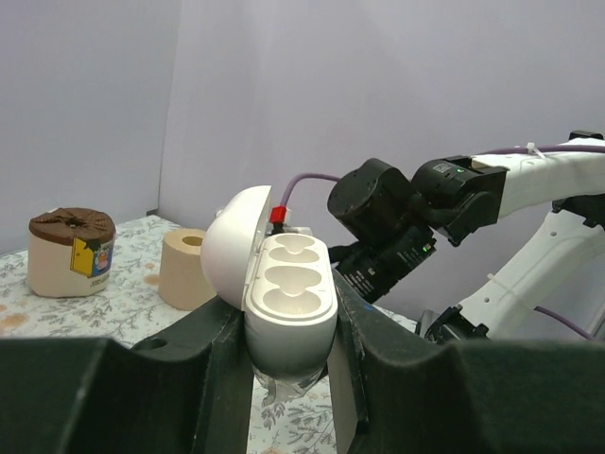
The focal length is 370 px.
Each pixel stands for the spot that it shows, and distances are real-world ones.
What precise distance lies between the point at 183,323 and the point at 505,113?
0.736 meters

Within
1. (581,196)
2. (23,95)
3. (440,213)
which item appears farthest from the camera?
(23,95)

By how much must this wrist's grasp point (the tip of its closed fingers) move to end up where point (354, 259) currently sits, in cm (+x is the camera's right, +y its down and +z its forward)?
(6.3, 1.2, 23.3)

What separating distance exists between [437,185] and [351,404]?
330 mm

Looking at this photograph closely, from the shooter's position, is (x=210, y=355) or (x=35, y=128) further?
(x=35, y=128)

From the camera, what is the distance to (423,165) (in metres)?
0.399

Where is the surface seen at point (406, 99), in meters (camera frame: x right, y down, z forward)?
(0.217, -0.254, 0.717)

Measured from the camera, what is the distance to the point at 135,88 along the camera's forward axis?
0.833m

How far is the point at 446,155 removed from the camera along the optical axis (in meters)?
0.713

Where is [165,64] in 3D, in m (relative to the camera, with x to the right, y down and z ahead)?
(-0.311, -0.399, 0.886)

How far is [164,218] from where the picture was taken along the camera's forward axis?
103.3 cm

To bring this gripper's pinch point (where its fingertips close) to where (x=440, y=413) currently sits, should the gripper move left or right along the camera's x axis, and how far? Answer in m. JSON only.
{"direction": "right", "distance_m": 0.017}

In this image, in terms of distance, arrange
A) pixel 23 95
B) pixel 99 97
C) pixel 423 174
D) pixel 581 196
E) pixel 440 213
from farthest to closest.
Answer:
1. pixel 99 97
2. pixel 23 95
3. pixel 581 196
4. pixel 423 174
5. pixel 440 213

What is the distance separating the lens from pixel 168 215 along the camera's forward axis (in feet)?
3.359

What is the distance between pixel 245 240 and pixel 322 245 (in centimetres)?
4.0

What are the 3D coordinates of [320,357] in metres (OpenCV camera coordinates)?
(0.007, 0.032, 0.093)

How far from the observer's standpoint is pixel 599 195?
44.9 centimetres

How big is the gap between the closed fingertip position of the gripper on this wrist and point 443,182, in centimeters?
26.9

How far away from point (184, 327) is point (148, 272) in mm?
682

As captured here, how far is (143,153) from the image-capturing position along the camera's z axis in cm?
91.9

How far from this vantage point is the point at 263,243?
12.5 centimetres

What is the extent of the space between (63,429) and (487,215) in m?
0.384

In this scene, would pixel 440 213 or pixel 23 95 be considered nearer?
pixel 440 213

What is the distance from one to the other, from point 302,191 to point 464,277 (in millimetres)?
390

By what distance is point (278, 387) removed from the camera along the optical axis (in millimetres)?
105

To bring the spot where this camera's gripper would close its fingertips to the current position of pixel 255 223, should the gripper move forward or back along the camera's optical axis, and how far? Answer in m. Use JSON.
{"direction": "back", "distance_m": 0.047}

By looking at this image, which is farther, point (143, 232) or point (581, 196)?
point (143, 232)
